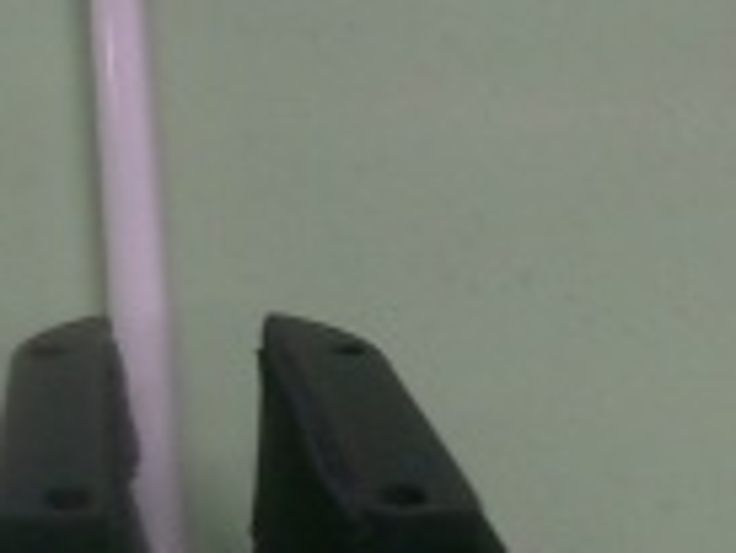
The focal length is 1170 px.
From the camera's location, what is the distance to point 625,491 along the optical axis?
13.9cm

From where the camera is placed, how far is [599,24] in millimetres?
178

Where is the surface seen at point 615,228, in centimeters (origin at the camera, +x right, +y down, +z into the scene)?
(2.9, -0.6, 15.9)

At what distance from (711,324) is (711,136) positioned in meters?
0.031

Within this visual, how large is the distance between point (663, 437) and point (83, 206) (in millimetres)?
71

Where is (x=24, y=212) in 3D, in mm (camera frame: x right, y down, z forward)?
(-38, -7, 127)

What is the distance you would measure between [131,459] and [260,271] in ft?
0.149

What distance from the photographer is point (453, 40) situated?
0.544 feet

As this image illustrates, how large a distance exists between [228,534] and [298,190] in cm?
5.3

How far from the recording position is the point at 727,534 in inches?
5.55

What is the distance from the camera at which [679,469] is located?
143 mm

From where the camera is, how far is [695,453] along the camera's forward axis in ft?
0.476

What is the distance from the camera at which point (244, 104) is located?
146 millimetres

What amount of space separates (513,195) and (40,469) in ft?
0.300

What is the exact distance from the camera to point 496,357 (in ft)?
0.463

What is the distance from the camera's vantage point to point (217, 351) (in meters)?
0.126

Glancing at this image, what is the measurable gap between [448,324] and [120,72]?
0.049 meters

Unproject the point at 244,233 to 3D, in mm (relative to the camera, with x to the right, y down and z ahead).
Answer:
(-15, -5, 137)
